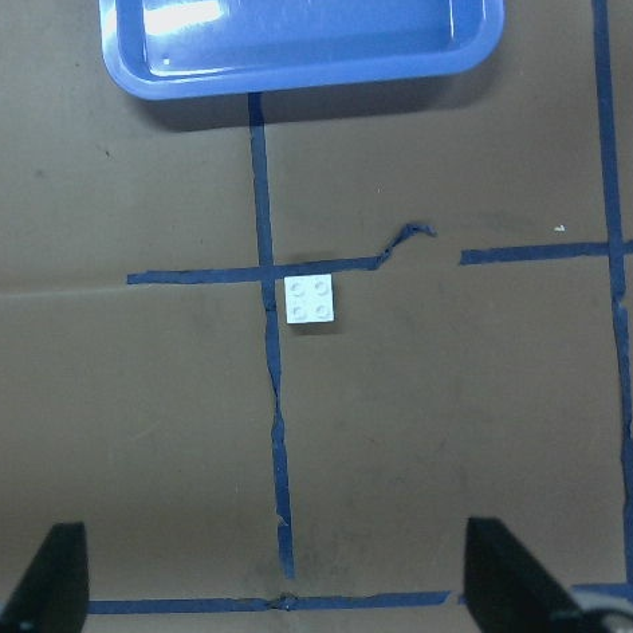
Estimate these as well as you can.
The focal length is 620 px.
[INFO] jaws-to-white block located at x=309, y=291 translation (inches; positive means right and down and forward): 1.7, -1.6, 10.7
